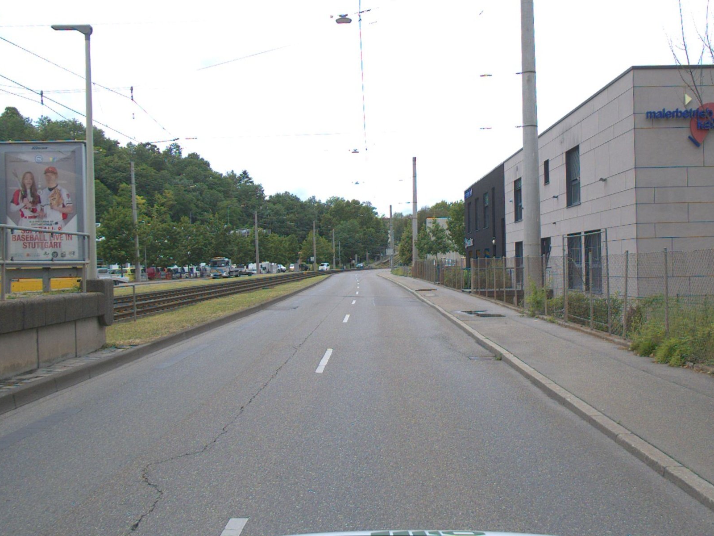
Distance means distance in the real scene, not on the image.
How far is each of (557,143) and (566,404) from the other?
2591 centimetres

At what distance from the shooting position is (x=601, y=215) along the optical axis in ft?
87.2

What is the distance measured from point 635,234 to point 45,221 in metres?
18.1

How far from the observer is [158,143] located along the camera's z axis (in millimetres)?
25347

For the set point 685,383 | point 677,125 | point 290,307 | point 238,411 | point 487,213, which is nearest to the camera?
point 238,411

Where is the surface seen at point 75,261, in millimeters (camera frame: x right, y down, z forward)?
(-4633, -107, 12092)

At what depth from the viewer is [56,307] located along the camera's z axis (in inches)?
391

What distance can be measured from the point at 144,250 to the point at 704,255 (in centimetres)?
6758

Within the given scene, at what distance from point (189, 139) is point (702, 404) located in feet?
68.6

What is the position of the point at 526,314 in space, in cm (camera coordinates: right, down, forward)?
(478, 123, 2009)

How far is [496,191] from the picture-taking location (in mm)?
47094

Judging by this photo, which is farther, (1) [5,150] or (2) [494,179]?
(2) [494,179]

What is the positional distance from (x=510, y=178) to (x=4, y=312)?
37.4 m

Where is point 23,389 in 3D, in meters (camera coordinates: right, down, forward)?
(-3.65, 1.27, 8.07)

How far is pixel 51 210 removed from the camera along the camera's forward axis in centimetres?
1217

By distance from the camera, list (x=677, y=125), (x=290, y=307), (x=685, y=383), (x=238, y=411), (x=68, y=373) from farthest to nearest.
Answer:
1. (x=290, y=307)
2. (x=677, y=125)
3. (x=68, y=373)
4. (x=685, y=383)
5. (x=238, y=411)

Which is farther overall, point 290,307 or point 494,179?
point 494,179

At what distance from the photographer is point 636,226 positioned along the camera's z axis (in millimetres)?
23190

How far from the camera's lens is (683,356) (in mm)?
10256

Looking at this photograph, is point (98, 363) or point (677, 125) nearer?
point (98, 363)

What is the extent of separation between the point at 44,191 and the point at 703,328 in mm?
10538

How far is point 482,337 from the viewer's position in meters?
15.3

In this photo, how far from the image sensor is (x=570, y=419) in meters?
7.36
